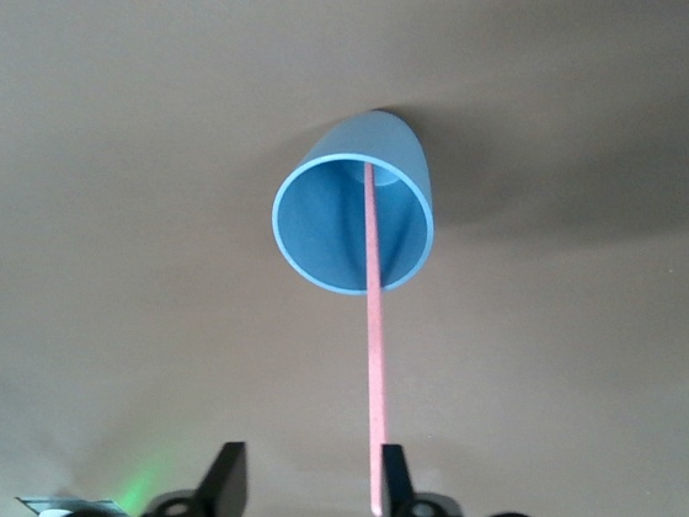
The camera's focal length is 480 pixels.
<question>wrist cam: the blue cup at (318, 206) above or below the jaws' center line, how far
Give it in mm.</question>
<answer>You need 99mm up.</answer>
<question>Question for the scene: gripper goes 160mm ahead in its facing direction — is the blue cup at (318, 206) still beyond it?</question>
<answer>no</answer>
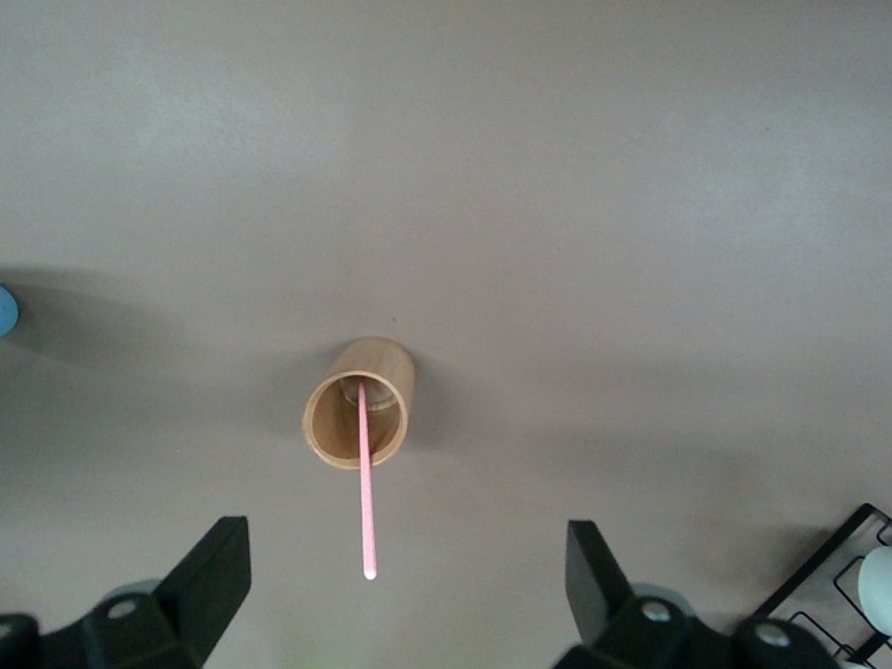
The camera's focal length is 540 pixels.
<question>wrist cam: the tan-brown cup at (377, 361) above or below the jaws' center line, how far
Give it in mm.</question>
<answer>You need 6mm up.</answer>
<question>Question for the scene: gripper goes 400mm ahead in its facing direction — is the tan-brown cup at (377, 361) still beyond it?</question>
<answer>no</answer>
